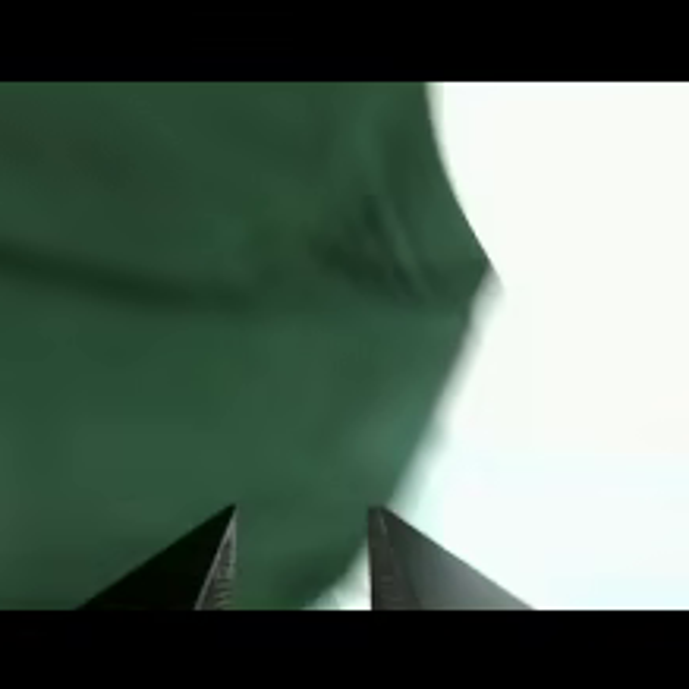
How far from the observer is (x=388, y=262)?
0.931 feet

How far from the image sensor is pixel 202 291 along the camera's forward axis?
0.947 feet

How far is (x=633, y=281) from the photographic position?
0.935 ft

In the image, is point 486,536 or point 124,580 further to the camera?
point 486,536

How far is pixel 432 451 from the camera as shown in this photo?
32.2 cm

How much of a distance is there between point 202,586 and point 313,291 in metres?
0.162

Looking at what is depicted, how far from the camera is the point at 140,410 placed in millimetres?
309

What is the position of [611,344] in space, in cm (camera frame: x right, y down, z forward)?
(10.7, 0.0, 29.7)

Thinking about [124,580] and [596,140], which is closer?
[124,580]

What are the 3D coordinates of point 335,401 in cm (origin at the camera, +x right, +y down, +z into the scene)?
(-0.4, 2.5, 31.2)

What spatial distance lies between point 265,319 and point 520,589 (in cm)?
18.7

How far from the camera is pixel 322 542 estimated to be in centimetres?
34.6

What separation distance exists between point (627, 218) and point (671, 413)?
89 millimetres

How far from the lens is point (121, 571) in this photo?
1.113 feet

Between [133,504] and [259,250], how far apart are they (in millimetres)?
136

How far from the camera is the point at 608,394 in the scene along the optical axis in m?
0.307

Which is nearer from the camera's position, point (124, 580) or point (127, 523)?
point (124, 580)

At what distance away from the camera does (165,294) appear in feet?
0.946

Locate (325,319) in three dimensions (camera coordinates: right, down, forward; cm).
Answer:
(-0.8, -1.0, 29.5)

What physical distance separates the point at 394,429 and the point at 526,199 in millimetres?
110

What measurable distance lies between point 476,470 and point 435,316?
0.079 meters
